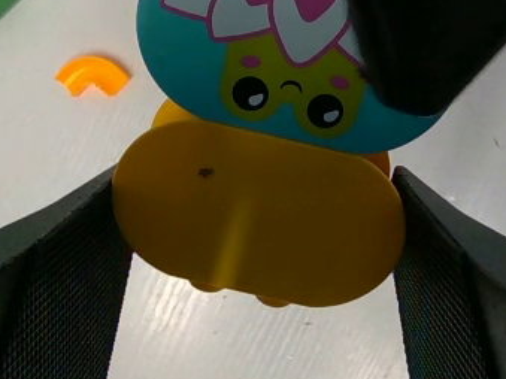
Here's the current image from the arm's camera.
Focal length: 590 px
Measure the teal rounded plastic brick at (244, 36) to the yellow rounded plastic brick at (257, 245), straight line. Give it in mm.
Around 45 mm, point to point.
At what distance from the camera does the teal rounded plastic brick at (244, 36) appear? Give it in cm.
About 11.1 cm from the camera.
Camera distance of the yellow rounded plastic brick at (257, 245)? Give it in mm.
That's 125 mm.
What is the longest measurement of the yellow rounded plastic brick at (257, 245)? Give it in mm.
close to 64 mm
